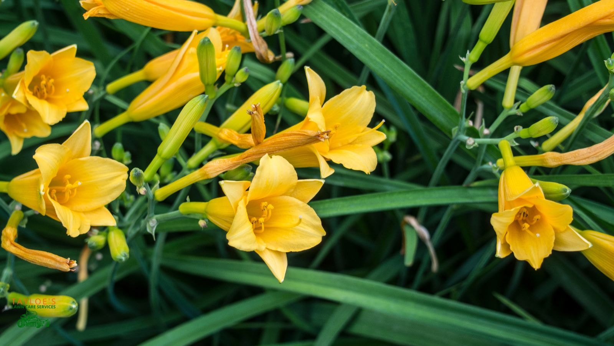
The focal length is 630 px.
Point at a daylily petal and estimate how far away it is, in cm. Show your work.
Pixel: (289, 225)
Edge pixels: (247, 208), (321, 237)
Apparent span = √((321 − 247)² + (237 − 208)²) = 79 px
True span ≈ 4.3 cm
Distance from the camera = focal length × true span ÷ apparent span = 630 × 4.3 ÷ 79 = 34.3 cm
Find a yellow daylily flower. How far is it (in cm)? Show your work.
Pixel: (266, 213)
Edge pixels: (183, 203), (321, 221)
Apparent span = √((321 − 183)² + (221 − 203)²) = 139 px
True span ≈ 7.4 cm
Distance from the camera = focal length × true span ÷ apparent span = 630 × 7.4 ÷ 139 = 33.5 cm
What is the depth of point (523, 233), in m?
0.359
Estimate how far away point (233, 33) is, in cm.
40.6
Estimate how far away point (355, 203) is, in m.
0.390
